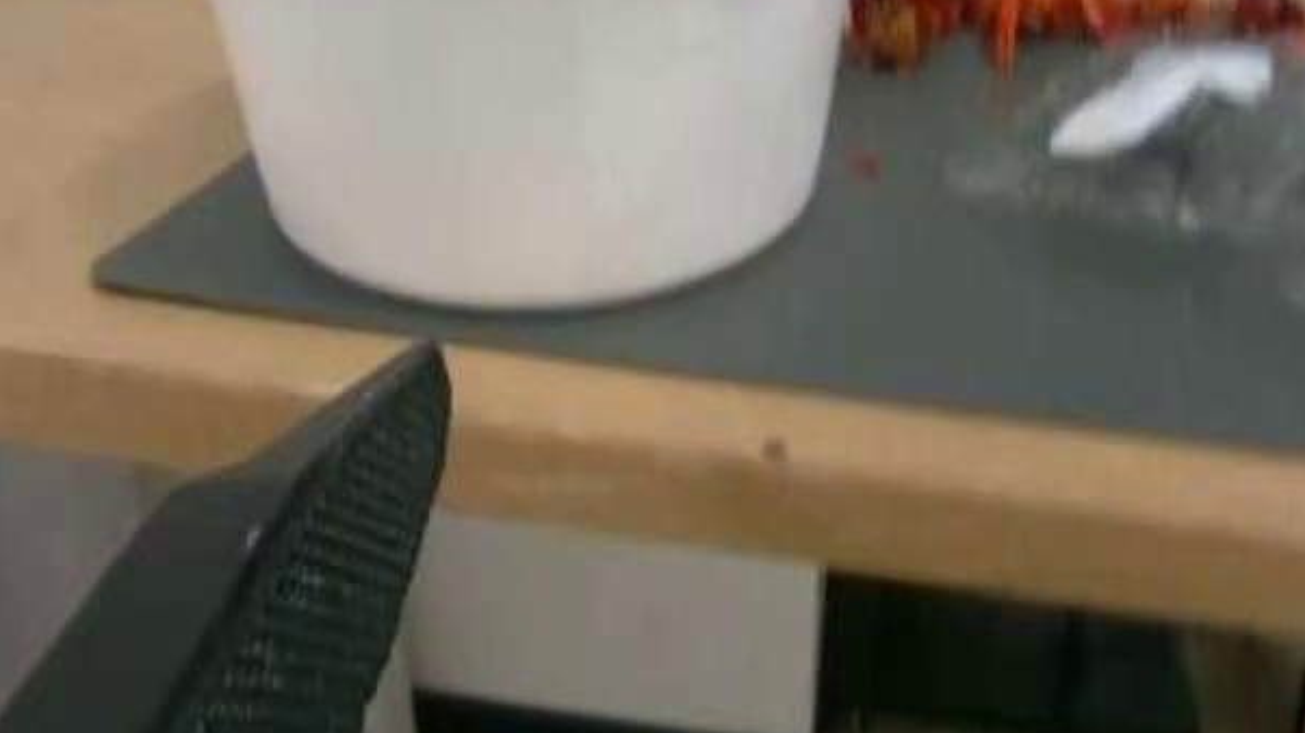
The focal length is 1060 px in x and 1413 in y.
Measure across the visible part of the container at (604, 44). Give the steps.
Physical span ≈ 17.8 cm
Edges: (224, 44), (837, 44)
Span in pixels = 837 - 224 = 613 px
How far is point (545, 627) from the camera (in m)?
1.166
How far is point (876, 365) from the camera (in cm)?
29.7
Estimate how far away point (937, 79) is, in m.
0.497
